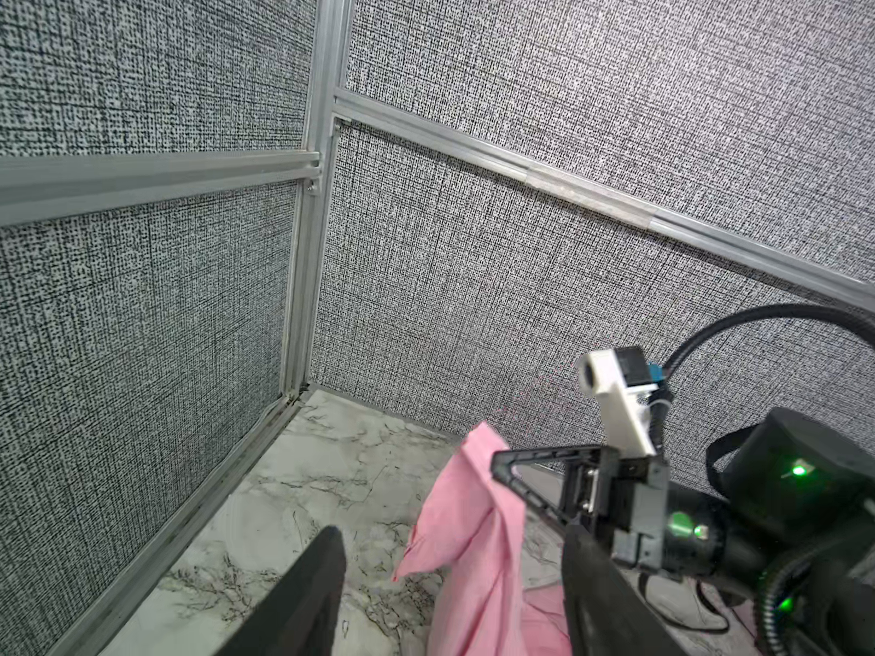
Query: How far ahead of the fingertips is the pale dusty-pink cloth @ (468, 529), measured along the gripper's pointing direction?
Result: About 5.3 inches.
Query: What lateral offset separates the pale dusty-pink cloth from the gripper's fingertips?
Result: It's 0.8 inches right.
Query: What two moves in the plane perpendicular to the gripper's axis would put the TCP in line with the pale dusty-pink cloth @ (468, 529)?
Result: It's 0.8 inches right and 6.8 inches down.
